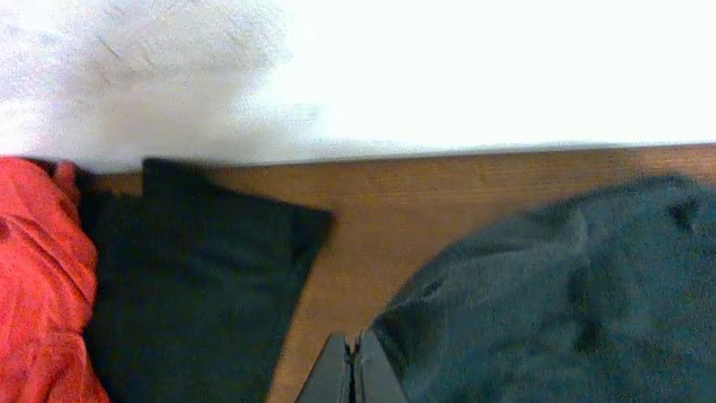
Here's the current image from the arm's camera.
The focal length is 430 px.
Of the plain black garment at [199, 293] and the red T-shirt at [9, 293], the camera is closer to the plain black garment.
When point [522, 38] and point [681, 368] are compared by distance to the camera, the closer is point [522, 38].
From the viewpoint of this photo, point [332, 83] is 8.2 inches away.
The camera sees point [395, 301] at a depth of 9.9 inches.
The distance between the camera and point [711, 340] comes out to 8.0 inches.
The Euclidean distance from the red T-shirt at [9, 293] to the plain black garment at [199, 293] measures 7.3 inches.
The distance between the camera and point [206, 110] comes out to 9.7 inches.
Point [278, 87] sits 8.5 inches from the camera.
